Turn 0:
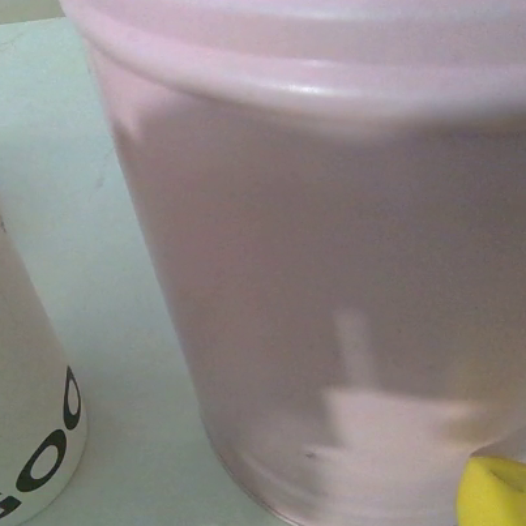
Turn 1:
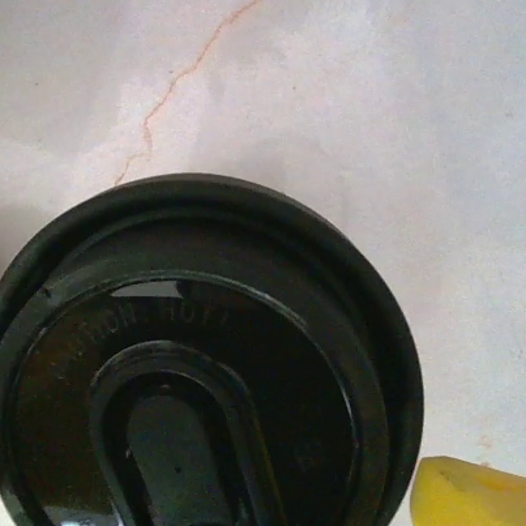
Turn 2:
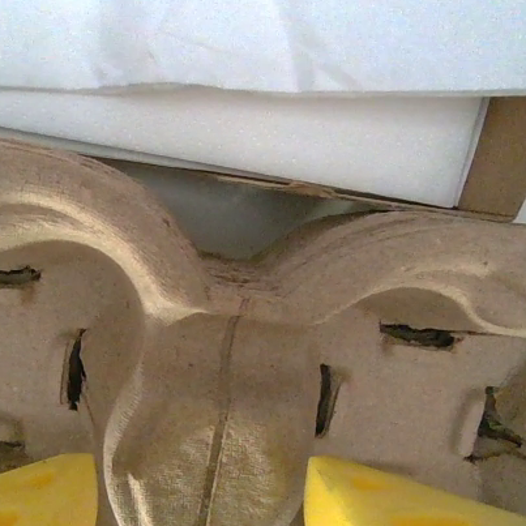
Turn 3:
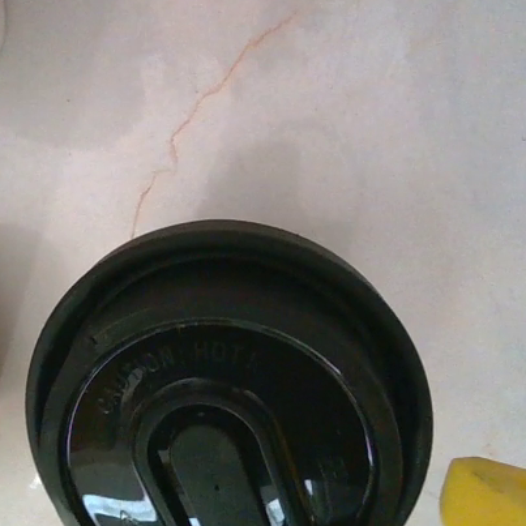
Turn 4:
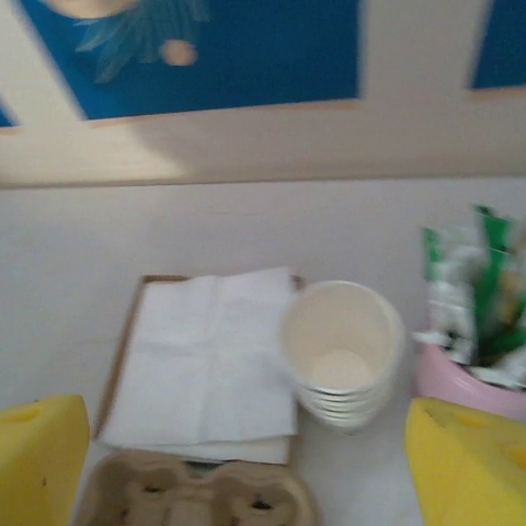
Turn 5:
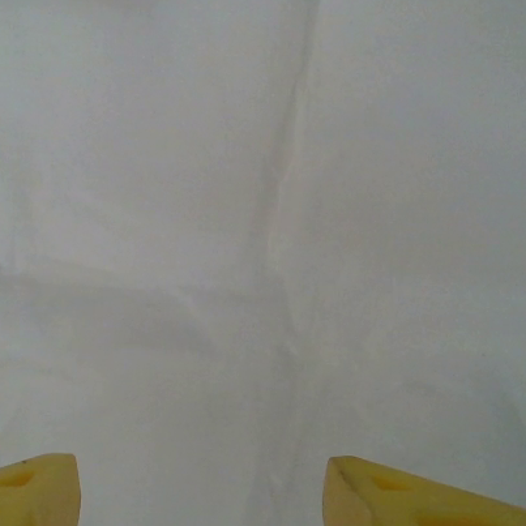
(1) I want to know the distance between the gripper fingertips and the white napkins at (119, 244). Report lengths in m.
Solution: 0.077
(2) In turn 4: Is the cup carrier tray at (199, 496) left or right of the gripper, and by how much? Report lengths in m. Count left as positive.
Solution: +0.040
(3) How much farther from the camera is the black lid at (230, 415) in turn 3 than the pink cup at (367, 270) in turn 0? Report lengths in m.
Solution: 0.036
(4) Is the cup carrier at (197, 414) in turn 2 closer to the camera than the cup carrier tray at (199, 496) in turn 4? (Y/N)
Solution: Y.
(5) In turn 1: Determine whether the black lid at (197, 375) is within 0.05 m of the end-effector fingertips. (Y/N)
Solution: Y.
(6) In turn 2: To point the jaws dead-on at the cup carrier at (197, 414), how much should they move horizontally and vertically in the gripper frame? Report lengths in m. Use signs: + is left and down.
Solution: (+0.001, -0.011)
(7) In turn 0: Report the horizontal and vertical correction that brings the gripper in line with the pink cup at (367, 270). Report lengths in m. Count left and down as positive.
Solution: (-0.019, -0.048)
